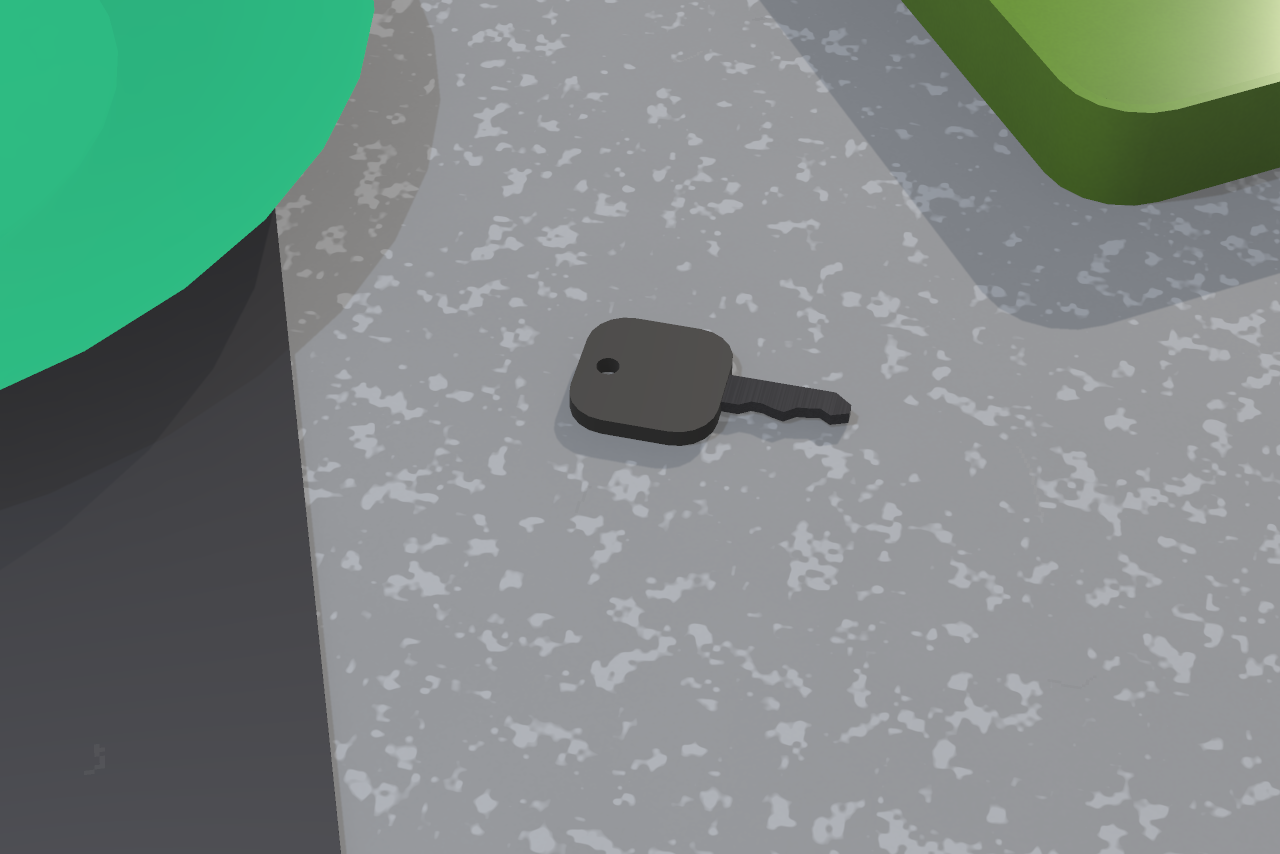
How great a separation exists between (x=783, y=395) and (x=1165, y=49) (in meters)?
0.13

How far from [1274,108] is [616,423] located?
140 mm

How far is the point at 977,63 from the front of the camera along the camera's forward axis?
1.545ft

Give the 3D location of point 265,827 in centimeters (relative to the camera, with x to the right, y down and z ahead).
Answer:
(-5.4, 5.8, 35.0)

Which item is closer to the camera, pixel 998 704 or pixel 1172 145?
pixel 998 704

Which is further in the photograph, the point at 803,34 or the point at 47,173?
the point at 803,34

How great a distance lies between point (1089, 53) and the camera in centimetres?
47.8

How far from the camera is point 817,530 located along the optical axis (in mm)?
393

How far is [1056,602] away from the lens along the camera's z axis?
38.3 cm

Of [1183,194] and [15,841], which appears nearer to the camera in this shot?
[15,841]

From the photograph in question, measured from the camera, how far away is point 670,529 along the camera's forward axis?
0.39 m

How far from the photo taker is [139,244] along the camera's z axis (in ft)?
1.36

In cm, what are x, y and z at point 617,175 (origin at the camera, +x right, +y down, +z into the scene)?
(-0.4, -4.7, 45.6)

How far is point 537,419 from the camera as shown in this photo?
1.347 feet

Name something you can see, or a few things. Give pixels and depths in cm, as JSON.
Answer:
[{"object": "key", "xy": [677, 385], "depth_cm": 41.2}]

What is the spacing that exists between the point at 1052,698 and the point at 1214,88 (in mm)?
155

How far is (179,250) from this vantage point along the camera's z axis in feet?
1.34

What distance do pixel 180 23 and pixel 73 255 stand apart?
0.234ft
